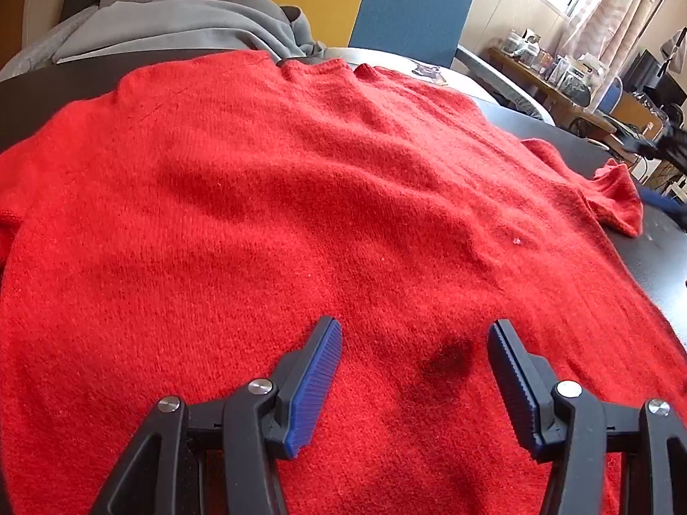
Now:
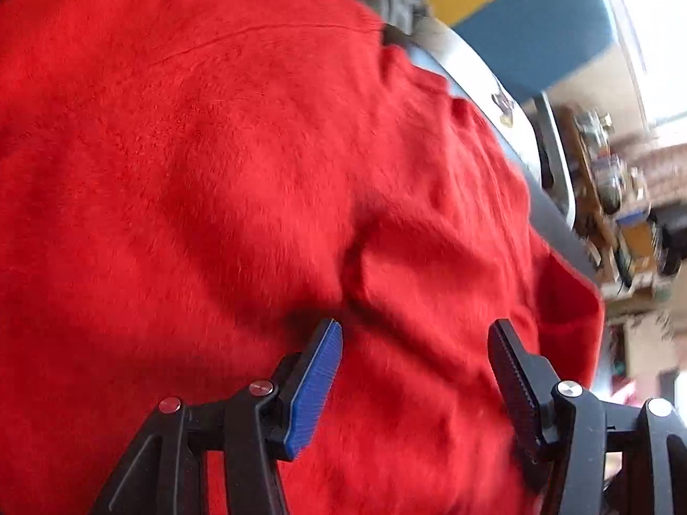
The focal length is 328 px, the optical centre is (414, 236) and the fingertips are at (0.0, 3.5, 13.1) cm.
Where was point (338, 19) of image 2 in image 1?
[234, 63]
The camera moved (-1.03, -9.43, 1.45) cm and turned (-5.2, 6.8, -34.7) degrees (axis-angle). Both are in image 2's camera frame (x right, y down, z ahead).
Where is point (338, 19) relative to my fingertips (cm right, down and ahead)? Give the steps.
Match in image 1: (234, 63)
Lens distortion: too large to triangulate
Estimated depth ≈ 18.0 cm
Right of the camera ≈ -5.1 cm
Down from the camera ≈ -14.6 cm
Offset = (right, down, depth) - fingertips = (-5.1, -14.6, 18.0) - (0.0, 3.5, 13.1) = (-5.1, -18.1, 4.9) cm
Is that point where the fingertips would close? no
